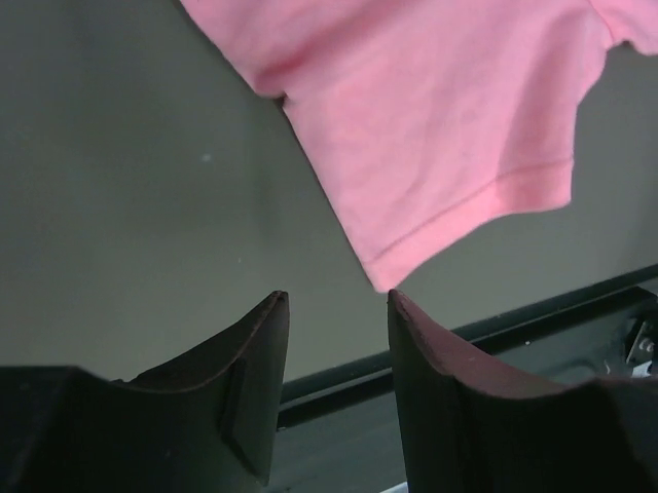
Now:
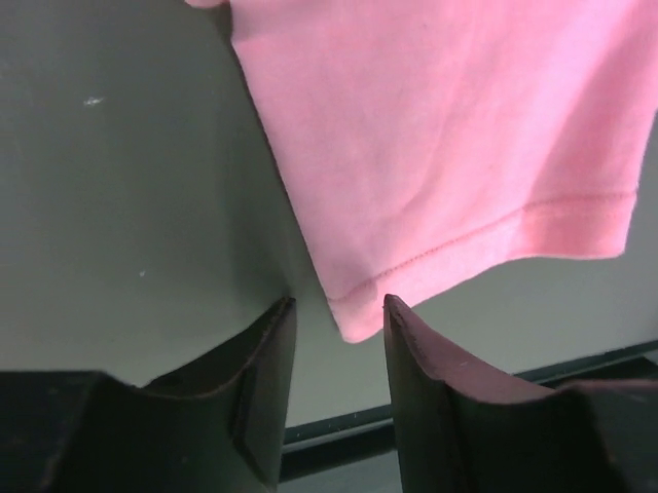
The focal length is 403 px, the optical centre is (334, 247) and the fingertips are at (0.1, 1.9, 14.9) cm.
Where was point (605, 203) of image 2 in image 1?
[551, 168]
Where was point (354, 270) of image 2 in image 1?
[377, 240]
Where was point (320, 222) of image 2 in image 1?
[350, 210]
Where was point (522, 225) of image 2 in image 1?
[497, 192]
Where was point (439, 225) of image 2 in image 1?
[434, 200]
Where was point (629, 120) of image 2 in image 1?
[559, 108]
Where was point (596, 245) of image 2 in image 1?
[550, 199]
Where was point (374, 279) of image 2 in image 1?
[392, 245]
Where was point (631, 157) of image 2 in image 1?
[565, 133]
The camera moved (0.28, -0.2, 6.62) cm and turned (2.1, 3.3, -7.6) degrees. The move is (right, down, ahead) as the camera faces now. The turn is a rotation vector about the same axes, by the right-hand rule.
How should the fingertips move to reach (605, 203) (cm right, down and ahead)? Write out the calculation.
In image 1: (551, 168)
Lens distortion: small
Without the rotation = (551, 168) rotated by (-2.1, -3.3, 7.6) degrees = (528, 212)
Parallax in x = 528 - 605 = -77 px
Pixels from centre = 528 - 334 = 194 px
Depth = (focal length · move right - pixels from centre · move ahead) / parallax = (403 · 0.28 - 194 · 6.62) / (-77) = (112.84 - 1284.28) / (-77) = -1171.44 / (-77) = 15.2 cm
Right of the camera ≈ 10.4 cm
Down from the camera ≈ -1.7 cm
Offset = (right, down, depth) - fingertips = (10.4, -1.7, 15.2) - (0.1, 1.9, 14.9) = (10.3, -3.6, 0.3) cm
Between the fingers? no
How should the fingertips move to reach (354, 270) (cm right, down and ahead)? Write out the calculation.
In image 1: (377, 240)
Lens distortion: small
Without the rotation = (377, 240) rotated by (-2.1, -3.3, 7.6) degrees = (353, 259)
Parallax in y = 259 - 270 = -11 px
Pixels from centre = 259 - 247 = 12 px
Depth = (focal length · move down - pixels from centre · move ahead) / parallax = (403 · (-0.2) - 12 · 6.62) / (-11) = (-80.6 - 79.44) / (-11) = -160.04 / (-11) = 14.5 cm
Right of the camera = (x - centre x) · depth / focal length = (354 - 334) · 14.5 / 403 = 0.7 cm
Down from the camera = (y - centre y) · depth / focal length = (270 - 247) · 14.5 / 403 = 0.8 cm
Offset = (right, down, depth) - fingertips = (0.7, 0.8, 14.5) - (0.1, 1.9, 14.9) = (0.6, -1.1, -0.4) cm
Between the fingers? maybe
